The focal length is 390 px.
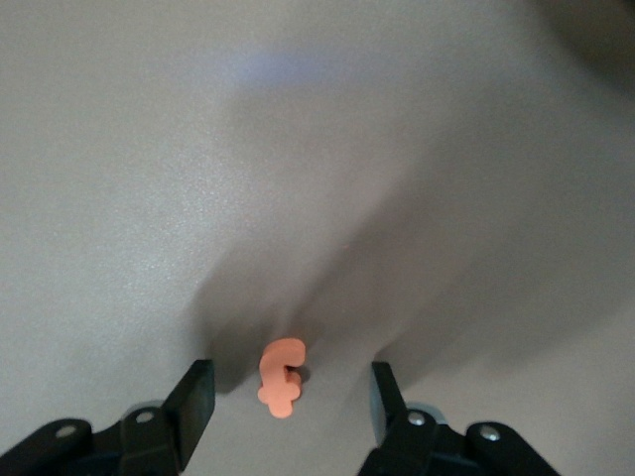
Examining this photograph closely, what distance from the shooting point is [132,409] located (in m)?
0.156

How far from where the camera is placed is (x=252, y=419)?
160 mm

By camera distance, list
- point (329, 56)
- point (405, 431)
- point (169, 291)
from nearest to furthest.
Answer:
point (405, 431), point (329, 56), point (169, 291)

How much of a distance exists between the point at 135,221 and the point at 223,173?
0.039m

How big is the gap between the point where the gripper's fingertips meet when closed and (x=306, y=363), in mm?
16

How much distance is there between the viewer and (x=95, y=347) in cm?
15.5

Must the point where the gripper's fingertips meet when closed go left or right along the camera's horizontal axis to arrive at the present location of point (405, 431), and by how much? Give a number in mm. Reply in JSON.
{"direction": "right", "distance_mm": 34}

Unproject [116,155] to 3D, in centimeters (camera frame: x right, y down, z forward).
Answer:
(-7.3, -3.0, 13.6)

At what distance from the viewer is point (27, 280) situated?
0.149 m

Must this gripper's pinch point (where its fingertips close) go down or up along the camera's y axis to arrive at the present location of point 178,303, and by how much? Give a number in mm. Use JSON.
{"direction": "up", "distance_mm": 35}

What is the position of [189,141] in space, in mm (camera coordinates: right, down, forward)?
(-46, -34, 134)

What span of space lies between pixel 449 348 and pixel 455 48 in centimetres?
10.8

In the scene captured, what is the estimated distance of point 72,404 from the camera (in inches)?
6.35

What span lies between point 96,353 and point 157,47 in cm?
12.0

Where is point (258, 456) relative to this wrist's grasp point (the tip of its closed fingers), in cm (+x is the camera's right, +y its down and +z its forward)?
(-1.6, 3.4, 0.0)

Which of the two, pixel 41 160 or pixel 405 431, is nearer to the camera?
pixel 405 431

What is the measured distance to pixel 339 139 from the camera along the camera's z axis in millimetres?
132

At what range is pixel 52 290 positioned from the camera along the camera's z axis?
0.491ft

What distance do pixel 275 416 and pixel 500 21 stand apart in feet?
0.531

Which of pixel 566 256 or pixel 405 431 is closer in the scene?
pixel 405 431

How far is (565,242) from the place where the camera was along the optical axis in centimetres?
13.7

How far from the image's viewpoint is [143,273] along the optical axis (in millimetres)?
146

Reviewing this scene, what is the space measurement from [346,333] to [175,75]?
0.111 meters

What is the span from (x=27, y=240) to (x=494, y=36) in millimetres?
182

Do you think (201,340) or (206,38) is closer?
(206,38)

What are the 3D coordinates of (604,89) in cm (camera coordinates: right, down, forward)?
(9.4, -4.9, 12.5)

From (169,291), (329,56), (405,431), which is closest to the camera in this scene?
(405,431)
